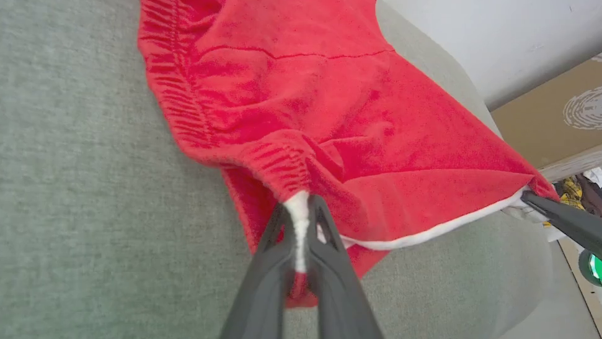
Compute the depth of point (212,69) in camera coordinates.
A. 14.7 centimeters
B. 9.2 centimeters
A
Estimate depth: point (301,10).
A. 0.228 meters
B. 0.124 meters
A
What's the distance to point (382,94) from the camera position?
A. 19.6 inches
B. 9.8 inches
B
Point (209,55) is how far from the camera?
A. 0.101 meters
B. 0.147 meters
B
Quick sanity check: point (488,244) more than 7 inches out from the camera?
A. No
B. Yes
B
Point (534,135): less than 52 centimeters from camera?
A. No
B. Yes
A
